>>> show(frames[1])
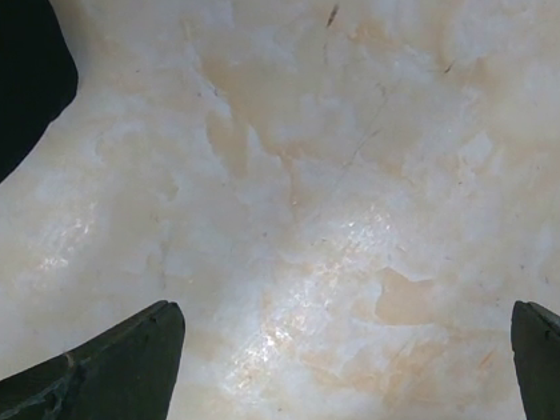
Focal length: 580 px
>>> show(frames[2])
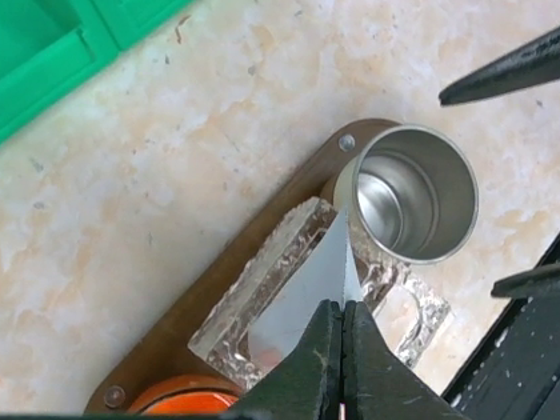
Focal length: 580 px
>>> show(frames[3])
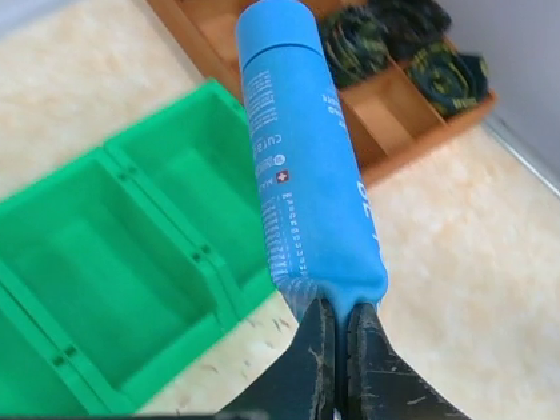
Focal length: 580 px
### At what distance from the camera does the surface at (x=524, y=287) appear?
59.6 cm

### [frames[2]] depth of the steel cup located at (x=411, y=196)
37.9 cm

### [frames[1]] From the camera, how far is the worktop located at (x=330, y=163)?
25.1 cm

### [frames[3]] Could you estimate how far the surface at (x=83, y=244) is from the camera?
52.4 cm

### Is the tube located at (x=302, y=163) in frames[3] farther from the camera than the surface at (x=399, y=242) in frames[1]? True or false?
False

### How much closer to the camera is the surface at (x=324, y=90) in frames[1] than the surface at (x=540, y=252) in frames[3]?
37.7 cm

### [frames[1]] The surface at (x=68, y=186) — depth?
23.6 cm

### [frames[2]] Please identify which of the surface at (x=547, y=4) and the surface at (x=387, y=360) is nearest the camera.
The surface at (x=387, y=360)

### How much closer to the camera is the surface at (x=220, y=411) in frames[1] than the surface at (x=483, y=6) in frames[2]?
19.7 cm

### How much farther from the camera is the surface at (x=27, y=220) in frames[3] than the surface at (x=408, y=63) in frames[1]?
23.2 cm

